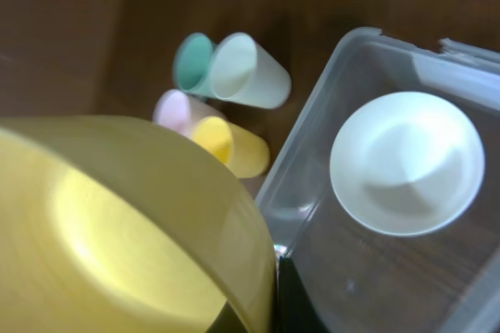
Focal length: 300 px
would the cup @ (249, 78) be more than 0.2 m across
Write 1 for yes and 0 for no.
0
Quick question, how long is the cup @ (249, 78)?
0.100 m
